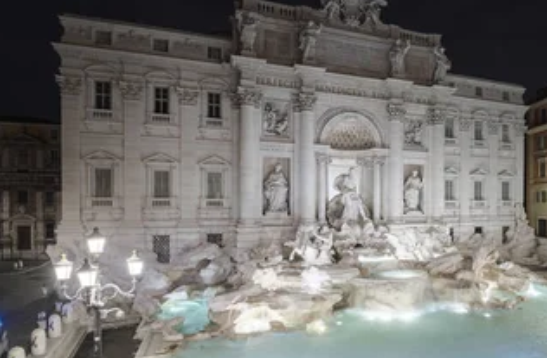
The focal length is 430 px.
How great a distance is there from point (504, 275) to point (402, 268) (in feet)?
15.9

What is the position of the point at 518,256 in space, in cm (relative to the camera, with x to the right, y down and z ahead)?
(1544, 479, 2405)

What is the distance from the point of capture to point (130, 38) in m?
24.9

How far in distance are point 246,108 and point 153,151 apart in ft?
17.7

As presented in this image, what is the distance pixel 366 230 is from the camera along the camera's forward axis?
73.3 ft

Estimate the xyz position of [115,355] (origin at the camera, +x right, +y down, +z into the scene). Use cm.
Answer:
(-456, 530, 1328)

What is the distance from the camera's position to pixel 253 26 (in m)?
24.8

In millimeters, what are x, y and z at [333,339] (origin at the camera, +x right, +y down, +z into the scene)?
(1904, 5131, 12942)

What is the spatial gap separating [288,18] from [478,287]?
18.3 metres

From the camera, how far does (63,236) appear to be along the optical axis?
23108 millimetres

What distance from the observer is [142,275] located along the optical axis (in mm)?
19993

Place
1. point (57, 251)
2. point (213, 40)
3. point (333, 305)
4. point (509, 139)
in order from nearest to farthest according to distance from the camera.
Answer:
point (333, 305), point (57, 251), point (213, 40), point (509, 139)

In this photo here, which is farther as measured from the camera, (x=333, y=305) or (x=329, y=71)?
(x=329, y=71)

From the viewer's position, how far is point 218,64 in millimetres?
25389

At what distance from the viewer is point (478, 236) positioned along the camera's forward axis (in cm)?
2352

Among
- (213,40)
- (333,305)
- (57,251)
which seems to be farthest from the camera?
(213,40)

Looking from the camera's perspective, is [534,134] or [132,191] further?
[534,134]

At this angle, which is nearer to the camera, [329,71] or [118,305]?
[118,305]

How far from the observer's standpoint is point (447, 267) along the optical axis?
18.1 meters

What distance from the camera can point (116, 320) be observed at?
16604mm

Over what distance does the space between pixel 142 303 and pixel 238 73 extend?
13.6m

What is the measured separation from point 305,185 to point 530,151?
22.4 meters

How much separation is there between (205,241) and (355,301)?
1051 centimetres
